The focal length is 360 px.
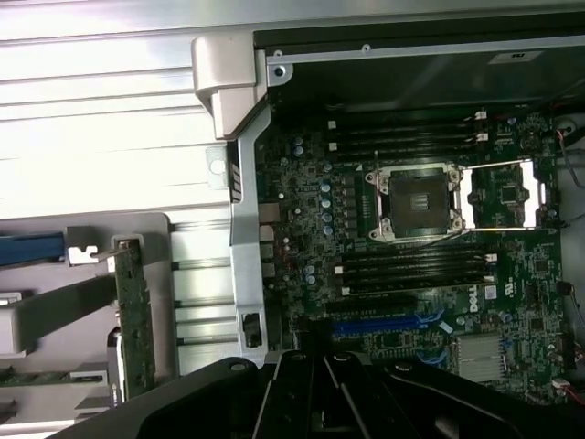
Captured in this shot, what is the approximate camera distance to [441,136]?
35.0 cm

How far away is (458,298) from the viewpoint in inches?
14.03

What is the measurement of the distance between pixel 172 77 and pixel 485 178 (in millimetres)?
330

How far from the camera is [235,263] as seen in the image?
0.203 metres

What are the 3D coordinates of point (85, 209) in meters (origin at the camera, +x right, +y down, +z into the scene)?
(-0.211, -0.014, 0.366)

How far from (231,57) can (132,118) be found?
208mm

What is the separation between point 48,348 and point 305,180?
0.312 meters

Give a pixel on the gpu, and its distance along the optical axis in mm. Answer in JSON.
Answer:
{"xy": [135, 315], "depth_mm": 311}

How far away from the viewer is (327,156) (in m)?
0.349

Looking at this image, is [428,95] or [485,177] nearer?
[428,95]

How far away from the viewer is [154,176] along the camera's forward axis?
365 millimetres

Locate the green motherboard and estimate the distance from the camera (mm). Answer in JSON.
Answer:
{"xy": [411, 275], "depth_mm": 352}

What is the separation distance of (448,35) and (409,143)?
15.2 centimetres

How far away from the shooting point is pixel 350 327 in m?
0.353

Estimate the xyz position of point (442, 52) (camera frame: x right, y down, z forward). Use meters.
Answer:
(0.087, -0.098, 0.204)

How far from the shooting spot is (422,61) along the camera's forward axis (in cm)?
22.1

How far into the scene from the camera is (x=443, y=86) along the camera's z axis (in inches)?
11.58

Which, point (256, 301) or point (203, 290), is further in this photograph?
point (203, 290)

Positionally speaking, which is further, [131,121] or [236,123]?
[131,121]
